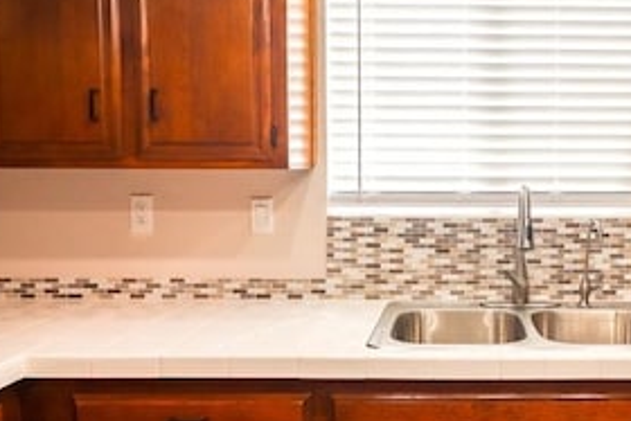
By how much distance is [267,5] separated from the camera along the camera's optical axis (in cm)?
211

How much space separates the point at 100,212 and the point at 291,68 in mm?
845

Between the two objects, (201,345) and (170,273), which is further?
(170,273)

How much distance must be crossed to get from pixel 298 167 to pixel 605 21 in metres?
1.12

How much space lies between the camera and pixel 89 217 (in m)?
2.59

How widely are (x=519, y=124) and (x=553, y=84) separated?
18cm

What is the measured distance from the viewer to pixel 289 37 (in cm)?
215

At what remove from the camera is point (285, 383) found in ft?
5.94

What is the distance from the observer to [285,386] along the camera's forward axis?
181 cm

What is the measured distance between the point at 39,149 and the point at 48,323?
0.49 meters

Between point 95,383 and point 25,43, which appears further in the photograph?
point 25,43

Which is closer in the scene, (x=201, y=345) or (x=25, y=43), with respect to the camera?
(x=201, y=345)

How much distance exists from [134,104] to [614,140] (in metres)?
1.49

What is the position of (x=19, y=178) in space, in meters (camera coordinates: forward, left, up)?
(2.62, 0.92, 0.10)

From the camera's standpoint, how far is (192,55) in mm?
2165

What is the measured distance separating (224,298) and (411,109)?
0.87 meters

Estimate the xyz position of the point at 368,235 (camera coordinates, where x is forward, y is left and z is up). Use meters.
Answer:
(2.42, -0.18, -0.08)

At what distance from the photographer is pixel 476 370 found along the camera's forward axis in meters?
1.70

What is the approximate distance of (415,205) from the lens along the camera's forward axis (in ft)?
8.01

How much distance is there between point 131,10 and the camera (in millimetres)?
2187

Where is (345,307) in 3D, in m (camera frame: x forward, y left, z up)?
(2.33, -0.10, -0.30)
